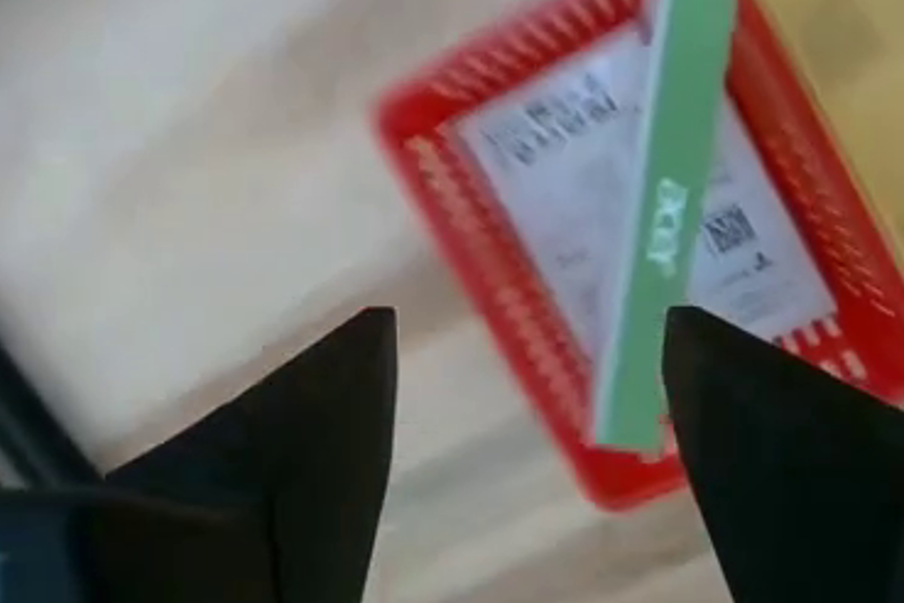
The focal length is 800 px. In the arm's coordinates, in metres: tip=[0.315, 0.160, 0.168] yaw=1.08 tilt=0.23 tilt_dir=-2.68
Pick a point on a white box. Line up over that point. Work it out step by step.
White box: at (569, 175)
Where the gripper would land: (591, 155)
Offset right in the image ≈ -0.007 m
Offset up in the image ≈ -0.007 m
Image right, in the arm's axes = (cos(yaw), sin(yaw)) = (cos(1.08), sin(1.08)) = (0.471, 0.882)
Image up, in the arm's axes = (-sin(yaw), cos(yaw)) = (-0.882, 0.471)
Move = offset right × image right + offset up × image up = -0.007 × (0.471, 0.882) + (-0.007) × (-0.882, 0.471) = (0.003, -0.009) m
Goal = tip + move = (0.315, 0.160) + (0.003, -0.009) = (0.318, 0.151) m
Length of the move = √(0.003² + (-0.009)²) = 0.009 m
Already lined up (within 0.02 m)? 0.009 < 0.02, so yes
